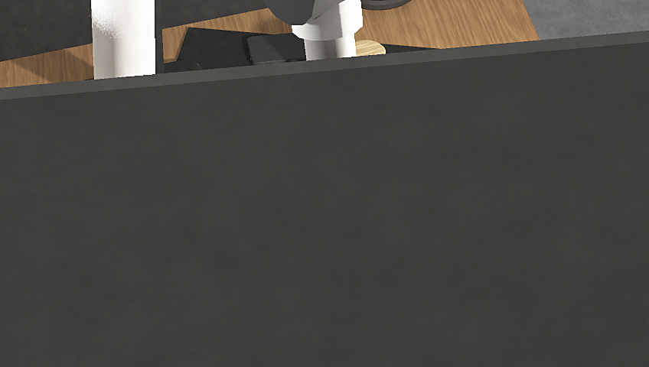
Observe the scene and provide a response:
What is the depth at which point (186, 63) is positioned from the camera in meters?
2.902

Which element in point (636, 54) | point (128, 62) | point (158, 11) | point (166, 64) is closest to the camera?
point (636, 54)

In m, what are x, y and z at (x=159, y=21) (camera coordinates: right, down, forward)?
(-0.232, -0.228, 2.712)

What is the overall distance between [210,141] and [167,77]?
8.3 centimetres

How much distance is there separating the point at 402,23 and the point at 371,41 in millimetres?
261

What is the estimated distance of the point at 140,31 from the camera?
2260mm

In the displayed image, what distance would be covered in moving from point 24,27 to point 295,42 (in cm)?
46.8

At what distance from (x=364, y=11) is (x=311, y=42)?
3.509ft

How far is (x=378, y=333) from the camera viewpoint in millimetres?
2104

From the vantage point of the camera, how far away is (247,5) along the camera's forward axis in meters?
2.784

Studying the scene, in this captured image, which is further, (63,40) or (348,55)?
(63,40)

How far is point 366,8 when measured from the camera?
9.973 feet

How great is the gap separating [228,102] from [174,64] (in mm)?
1034

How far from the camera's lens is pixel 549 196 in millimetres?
2023

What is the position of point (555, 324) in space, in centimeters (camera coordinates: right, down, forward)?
(25.7, 15.7, 214.1)

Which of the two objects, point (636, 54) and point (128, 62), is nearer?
point (636, 54)

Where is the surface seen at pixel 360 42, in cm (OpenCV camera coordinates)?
(5.2, -20.3, 276.4)

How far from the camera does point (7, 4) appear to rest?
8.643ft

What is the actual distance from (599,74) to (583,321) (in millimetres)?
338

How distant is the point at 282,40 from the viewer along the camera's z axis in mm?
2954

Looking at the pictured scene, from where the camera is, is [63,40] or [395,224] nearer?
[395,224]

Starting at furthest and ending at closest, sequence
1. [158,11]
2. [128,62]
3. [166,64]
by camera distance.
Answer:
[166,64]
[158,11]
[128,62]

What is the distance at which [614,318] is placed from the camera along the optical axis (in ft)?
7.058
